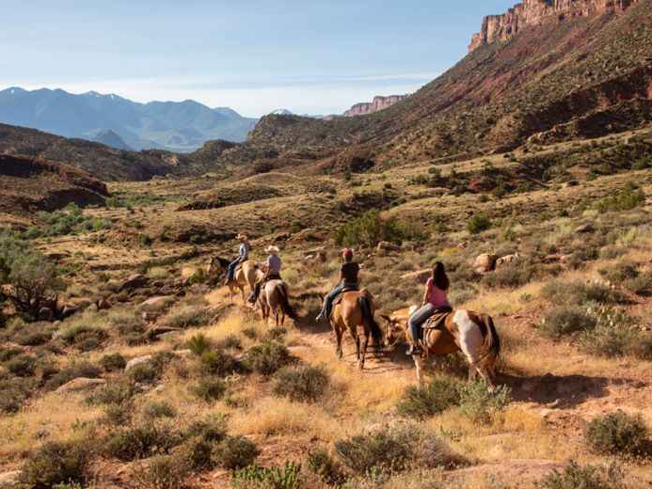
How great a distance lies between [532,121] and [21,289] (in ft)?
257

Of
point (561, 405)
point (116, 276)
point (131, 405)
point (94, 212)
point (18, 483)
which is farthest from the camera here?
point (94, 212)

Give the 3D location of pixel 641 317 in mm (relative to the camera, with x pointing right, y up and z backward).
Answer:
(6297, -1458, -9394)

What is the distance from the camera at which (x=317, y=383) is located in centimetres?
853

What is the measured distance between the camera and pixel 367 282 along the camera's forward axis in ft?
54.7

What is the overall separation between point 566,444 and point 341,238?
24.1m

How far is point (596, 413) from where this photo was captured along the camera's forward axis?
6429mm

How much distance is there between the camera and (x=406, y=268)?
1842 centimetres

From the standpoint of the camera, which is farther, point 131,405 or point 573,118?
point 573,118

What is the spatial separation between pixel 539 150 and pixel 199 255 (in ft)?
167

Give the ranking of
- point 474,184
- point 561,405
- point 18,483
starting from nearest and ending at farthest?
point 18,483
point 561,405
point 474,184

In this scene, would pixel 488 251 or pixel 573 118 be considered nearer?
pixel 488 251

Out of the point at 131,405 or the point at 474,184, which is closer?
the point at 131,405

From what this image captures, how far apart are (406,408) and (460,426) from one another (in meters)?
0.97

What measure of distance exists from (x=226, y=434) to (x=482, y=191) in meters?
51.0

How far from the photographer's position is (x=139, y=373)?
34.7ft

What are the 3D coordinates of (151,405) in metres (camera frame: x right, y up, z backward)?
(-3.01, -2.79, -7.92)

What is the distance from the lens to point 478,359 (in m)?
7.30

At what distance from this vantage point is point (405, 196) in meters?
55.3

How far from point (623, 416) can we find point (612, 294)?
612 cm

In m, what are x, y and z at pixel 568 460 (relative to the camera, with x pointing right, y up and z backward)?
(2.56, -2.28, -4.94)

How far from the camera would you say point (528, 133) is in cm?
7649

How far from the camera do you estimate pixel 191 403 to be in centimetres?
850
